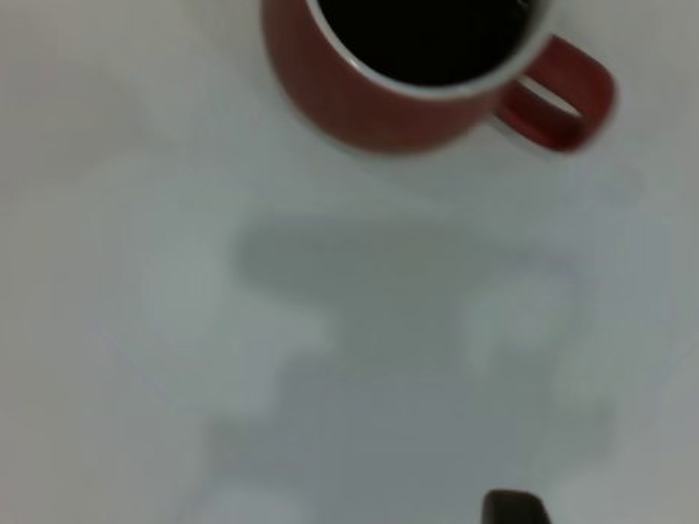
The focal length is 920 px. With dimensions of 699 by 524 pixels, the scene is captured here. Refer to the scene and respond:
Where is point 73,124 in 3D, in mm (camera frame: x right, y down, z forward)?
(-100, -50, 341)

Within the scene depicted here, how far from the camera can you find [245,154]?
0.35 m

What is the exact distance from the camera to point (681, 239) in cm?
38.0

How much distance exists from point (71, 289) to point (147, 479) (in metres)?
0.08

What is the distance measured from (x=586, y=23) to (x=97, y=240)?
211mm

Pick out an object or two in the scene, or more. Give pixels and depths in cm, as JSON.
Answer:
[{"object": "cup", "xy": [343, 101], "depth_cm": 30.9}]

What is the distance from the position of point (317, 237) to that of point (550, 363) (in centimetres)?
10.7

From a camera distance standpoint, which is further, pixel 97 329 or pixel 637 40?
pixel 637 40

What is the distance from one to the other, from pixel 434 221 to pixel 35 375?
160 millimetres

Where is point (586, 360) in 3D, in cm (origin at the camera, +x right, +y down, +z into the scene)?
(9.6, 4.0, 37.1)

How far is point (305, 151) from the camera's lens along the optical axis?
1.163 ft

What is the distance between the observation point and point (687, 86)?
0.38 metres

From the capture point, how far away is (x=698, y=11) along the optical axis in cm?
38.5

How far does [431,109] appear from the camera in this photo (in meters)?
0.29

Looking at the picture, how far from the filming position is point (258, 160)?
351 mm

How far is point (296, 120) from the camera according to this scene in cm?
35.4

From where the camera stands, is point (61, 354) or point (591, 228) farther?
point (591, 228)
